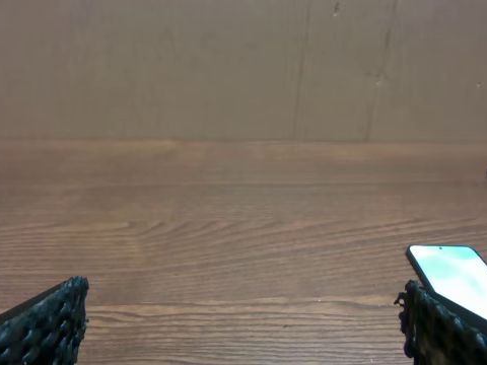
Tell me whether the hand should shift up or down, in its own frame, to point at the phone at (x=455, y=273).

down

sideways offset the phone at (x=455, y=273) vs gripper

right: 20.8 centimeters

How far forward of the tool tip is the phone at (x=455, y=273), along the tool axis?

18.6 centimeters

